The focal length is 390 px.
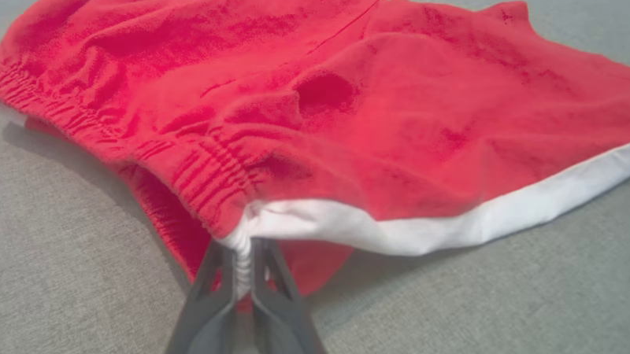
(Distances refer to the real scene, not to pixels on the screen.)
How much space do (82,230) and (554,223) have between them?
0.698 ft

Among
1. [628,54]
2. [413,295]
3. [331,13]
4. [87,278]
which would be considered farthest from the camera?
[628,54]

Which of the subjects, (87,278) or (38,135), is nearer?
(87,278)

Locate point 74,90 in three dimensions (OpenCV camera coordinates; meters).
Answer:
(-0.114, -0.042, 0.173)

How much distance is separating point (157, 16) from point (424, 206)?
0.168 metres

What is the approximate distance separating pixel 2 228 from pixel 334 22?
8.39 inches

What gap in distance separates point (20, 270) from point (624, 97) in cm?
29.4

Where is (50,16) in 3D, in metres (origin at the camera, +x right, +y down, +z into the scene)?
(-0.137, -0.084, 0.188)

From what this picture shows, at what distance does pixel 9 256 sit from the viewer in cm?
13.7

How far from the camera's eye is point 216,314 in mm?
72

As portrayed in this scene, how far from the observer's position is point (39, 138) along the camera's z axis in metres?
0.183

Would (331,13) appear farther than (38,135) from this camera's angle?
Yes

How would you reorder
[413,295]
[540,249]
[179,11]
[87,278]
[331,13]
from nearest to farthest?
[87,278] < [413,295] < [540,249] < [179,11] < [331,13]

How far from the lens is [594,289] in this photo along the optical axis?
0.176 meters

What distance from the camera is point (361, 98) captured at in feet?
0.638

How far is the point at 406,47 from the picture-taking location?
0.724 feet

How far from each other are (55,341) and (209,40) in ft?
0.566

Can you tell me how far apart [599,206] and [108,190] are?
0.236 meters

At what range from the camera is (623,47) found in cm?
33.6

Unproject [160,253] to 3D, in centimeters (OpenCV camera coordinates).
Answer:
(-6.3, 3.1, 15.0)

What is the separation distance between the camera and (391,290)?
158mm

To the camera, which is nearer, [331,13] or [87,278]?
[87,278]

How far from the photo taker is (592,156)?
0.205 metres
